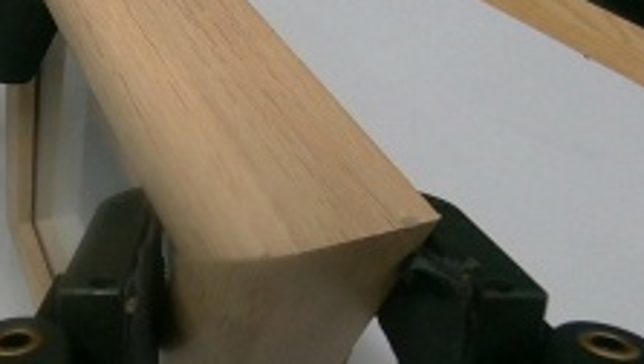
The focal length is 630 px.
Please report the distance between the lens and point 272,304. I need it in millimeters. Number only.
75

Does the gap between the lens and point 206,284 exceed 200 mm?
No

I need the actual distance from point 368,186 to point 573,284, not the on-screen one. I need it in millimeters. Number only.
184

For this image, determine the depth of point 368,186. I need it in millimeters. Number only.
82

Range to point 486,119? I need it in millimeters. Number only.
302

